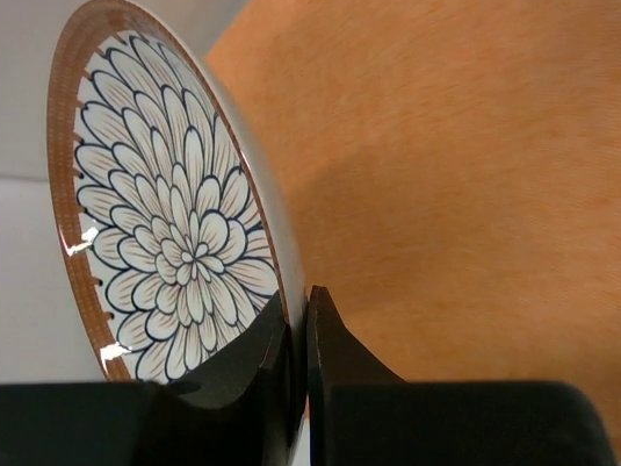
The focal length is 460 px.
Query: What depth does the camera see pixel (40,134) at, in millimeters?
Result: 658 millimeters.
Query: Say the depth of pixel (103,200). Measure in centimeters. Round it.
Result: 24 centimeters.
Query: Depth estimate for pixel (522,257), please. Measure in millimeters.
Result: 217 millimeters.
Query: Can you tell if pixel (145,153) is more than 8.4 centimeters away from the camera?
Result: Yes.
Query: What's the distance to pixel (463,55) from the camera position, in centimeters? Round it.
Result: 25 centimeters.
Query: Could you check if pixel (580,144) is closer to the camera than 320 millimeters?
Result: Yes.
